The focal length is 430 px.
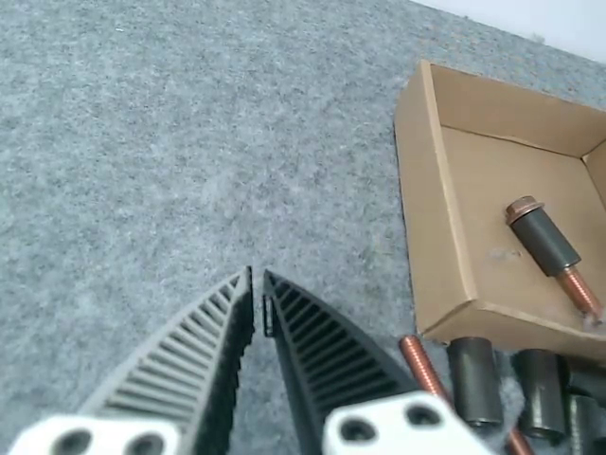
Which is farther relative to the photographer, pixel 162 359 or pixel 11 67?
pixel 11 67

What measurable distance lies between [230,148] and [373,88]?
14.0cm

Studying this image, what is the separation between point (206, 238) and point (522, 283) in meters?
0.185

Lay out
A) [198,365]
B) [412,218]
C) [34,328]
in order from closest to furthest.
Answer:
[198,365], [34,328], [412,218]

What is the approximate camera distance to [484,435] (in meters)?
0.178

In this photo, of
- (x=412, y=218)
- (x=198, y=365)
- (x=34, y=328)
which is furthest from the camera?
(x=412, y=218)

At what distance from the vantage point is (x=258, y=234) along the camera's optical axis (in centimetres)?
20.9

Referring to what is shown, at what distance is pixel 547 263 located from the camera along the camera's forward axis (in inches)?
10.10

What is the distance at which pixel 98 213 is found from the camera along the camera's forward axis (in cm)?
19.7

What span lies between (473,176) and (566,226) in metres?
0.070

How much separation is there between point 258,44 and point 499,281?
223mm

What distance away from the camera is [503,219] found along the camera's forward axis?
284mm

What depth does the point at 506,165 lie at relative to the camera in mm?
320

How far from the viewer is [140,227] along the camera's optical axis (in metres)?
0.197

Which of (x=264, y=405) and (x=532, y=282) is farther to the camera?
(x=532, y=282)

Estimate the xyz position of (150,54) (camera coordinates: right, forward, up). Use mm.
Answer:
(-96, 271, 108)

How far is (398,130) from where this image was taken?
0.970 ft

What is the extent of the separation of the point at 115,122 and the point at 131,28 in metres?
0.095

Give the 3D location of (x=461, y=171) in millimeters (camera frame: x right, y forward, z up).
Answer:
(113, 303, 39)

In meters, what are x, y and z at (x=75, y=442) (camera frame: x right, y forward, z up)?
(-0.039, 0.074, -0.037)

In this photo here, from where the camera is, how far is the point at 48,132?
0.219 metres

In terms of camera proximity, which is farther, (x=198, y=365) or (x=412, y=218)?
(x=412, y=218)

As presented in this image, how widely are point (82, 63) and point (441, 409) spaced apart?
271 millimetres
